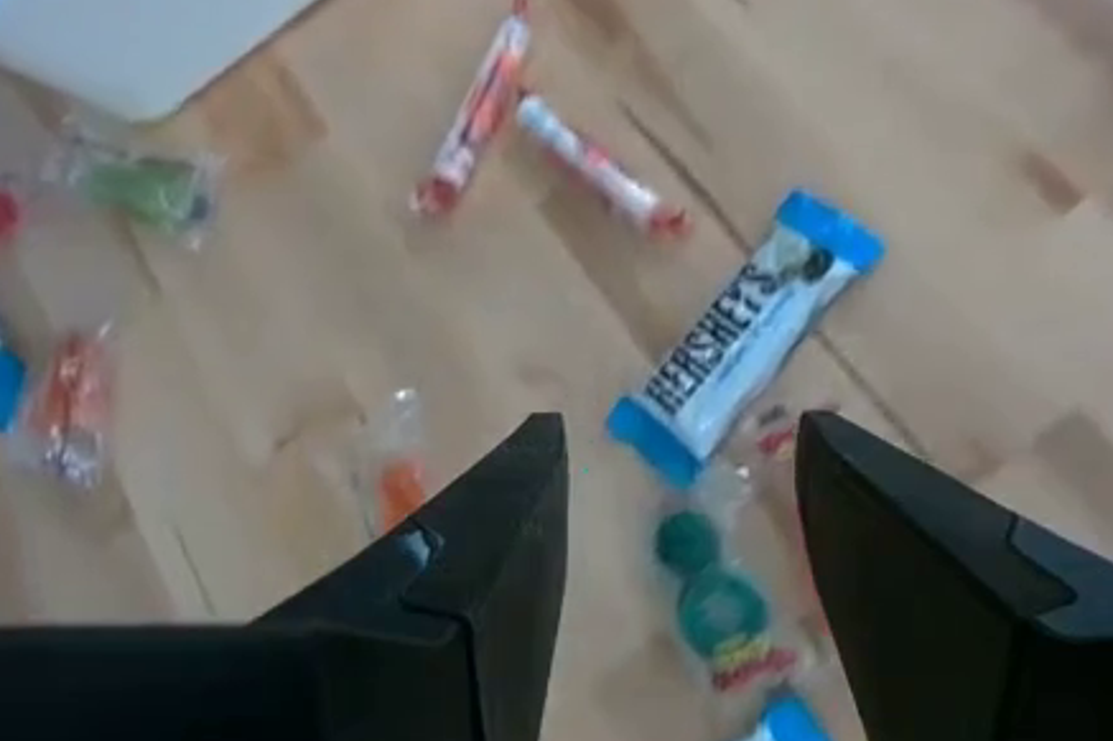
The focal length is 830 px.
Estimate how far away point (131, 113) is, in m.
0.32
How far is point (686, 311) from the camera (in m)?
0.26
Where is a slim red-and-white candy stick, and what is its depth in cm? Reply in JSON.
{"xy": [632, 197], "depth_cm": 26.4}
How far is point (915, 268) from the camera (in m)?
0.25
